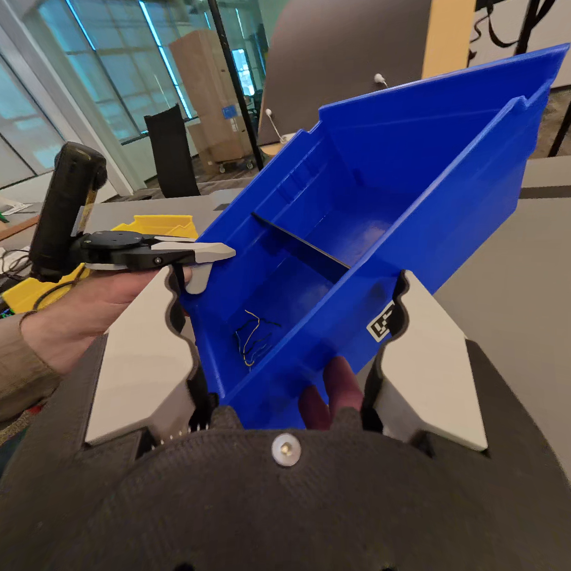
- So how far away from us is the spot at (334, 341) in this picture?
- 5.6 inches
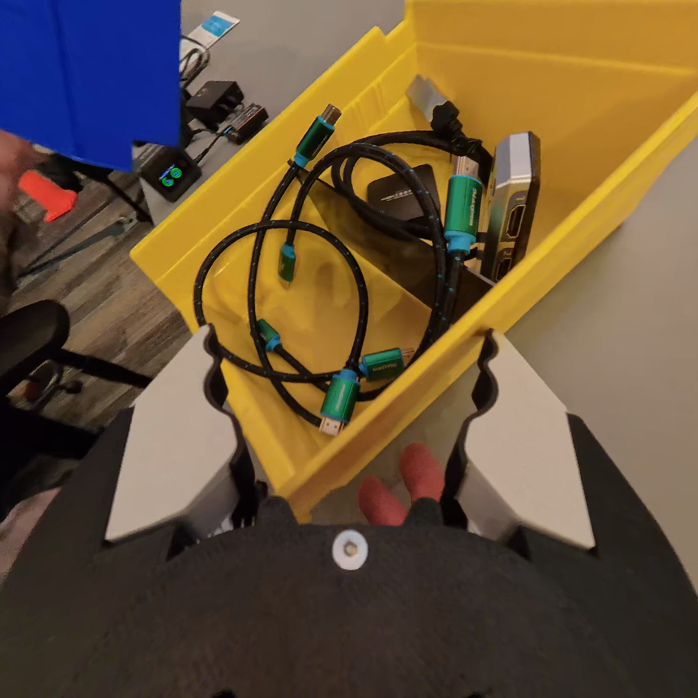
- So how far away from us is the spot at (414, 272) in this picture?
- 7.8 inches
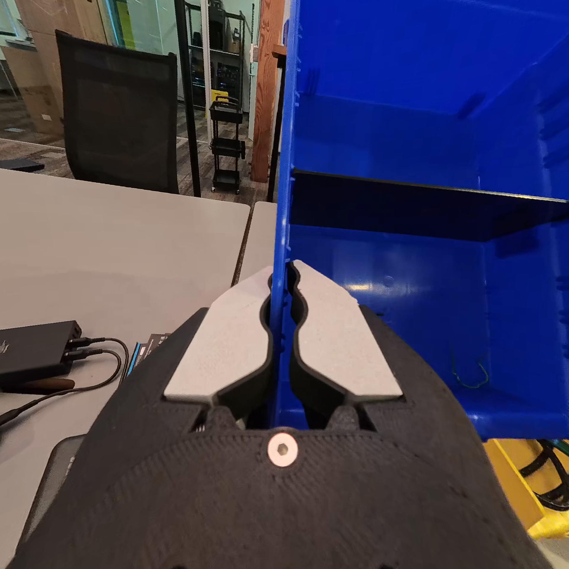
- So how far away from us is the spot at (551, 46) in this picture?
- 6.9 inches
